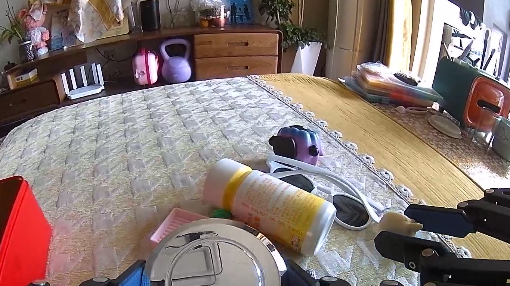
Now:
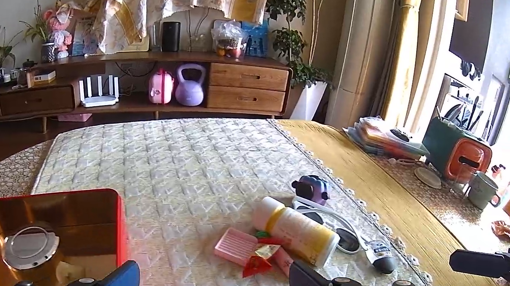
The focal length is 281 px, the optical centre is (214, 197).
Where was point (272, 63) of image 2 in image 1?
[260, 28]
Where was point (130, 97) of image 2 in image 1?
[117, 83]
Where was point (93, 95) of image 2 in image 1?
[78, 86]
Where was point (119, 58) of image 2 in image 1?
[99, 44]
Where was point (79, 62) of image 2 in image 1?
[58, 55]
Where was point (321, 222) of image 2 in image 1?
[310, 188]
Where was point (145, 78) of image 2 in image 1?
[129, 61]
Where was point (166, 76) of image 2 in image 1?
[150, 55]
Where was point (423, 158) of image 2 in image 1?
[436, 105]
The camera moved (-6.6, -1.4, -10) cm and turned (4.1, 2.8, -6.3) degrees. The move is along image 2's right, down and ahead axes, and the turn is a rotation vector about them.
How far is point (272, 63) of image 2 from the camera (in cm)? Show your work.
Same point in image 1: (260, 28)
Lens distortion: too large to triangulate
Depth by eye ≈ 161.5 cm
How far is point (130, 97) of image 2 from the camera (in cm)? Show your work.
Same point in image 1: (117, 83)
Lens distortion: too large to triangulate
Depth by eye ≈ 173.7 cm
